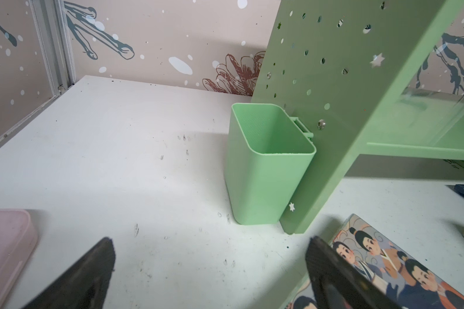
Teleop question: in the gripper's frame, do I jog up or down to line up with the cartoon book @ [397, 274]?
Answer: Down
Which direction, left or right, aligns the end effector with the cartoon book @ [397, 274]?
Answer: Right
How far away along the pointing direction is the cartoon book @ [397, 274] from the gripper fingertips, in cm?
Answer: 4.3 cm
